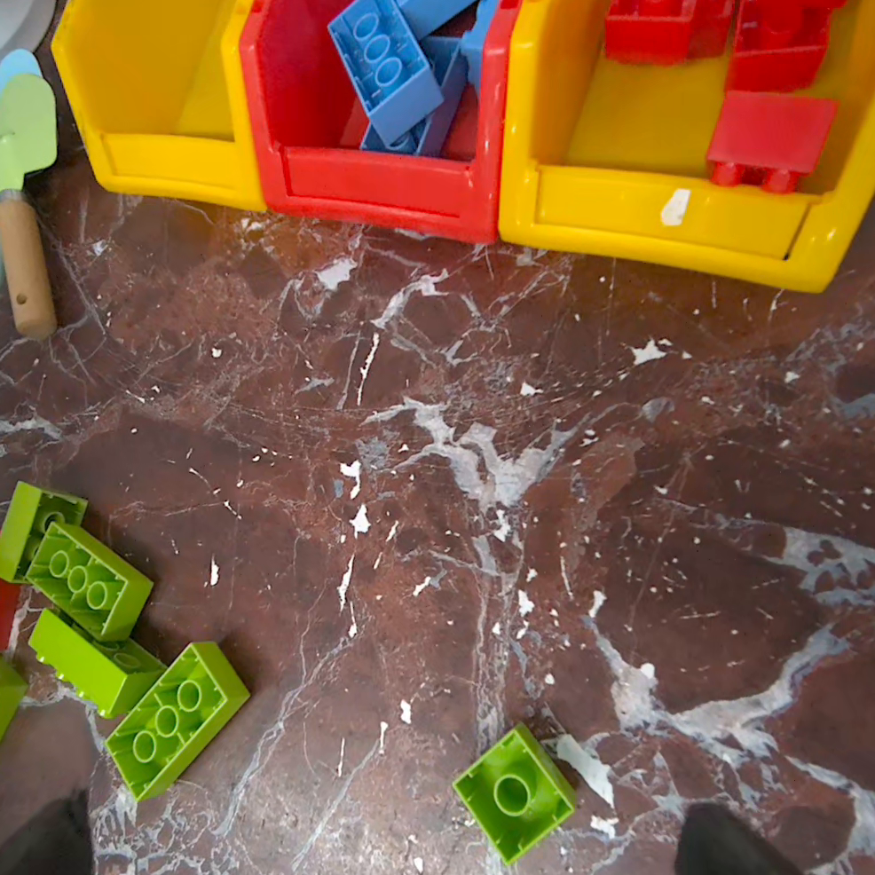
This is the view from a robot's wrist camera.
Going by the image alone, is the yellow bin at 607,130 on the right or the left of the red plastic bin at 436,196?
right

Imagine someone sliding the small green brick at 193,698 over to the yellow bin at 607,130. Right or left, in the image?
right

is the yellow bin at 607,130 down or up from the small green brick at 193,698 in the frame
up

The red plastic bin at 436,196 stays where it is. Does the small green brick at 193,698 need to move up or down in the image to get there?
up

